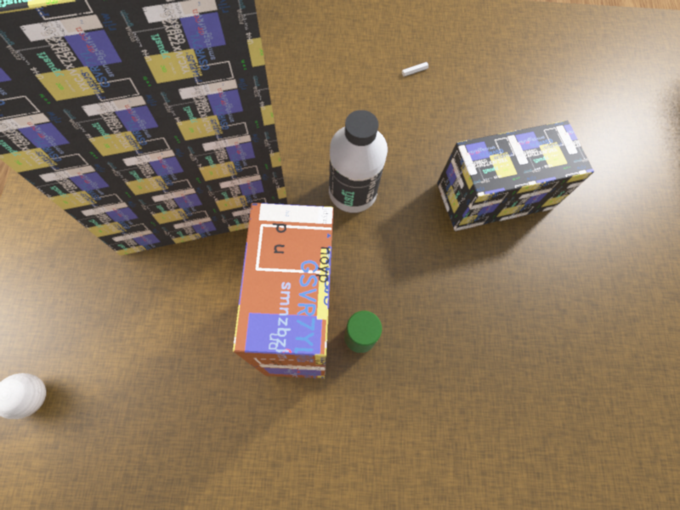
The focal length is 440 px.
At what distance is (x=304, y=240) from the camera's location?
30.3 centimetres

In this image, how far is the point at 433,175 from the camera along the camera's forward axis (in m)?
0.519

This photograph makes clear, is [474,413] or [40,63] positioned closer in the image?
[40,63]

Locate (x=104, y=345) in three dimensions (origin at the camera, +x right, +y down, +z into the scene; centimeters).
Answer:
(-23.5, 9.0, 43.6)

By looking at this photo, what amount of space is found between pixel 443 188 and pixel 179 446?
0.379 metres

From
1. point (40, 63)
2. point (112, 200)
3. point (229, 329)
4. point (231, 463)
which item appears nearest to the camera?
point (40, 63)

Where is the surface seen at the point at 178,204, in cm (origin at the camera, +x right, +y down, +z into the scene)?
(-14.9, -4.7, 40.4)

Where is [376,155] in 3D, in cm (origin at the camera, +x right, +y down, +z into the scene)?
(3.5, -9.4, 41.4)

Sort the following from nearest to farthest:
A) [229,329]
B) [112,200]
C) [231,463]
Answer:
1. [112,200]
2. [231,463]
3. [229,329]

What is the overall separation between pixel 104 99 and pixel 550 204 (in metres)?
0.442

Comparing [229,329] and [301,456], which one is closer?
[301,456]

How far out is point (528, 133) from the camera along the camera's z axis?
445 mm

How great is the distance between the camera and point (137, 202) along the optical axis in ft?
1.261

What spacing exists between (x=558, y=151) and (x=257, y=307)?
0.341m

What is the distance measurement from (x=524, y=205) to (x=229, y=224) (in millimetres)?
318

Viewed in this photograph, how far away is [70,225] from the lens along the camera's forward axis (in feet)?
1.574

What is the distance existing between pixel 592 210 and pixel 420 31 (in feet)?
1.062

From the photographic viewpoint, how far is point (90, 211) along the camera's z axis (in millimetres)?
378

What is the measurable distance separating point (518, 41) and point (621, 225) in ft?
0.938

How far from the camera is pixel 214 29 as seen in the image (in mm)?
245

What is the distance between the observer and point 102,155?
31.8 cm

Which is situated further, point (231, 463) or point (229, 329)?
point (229, 329)

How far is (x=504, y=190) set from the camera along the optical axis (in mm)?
421
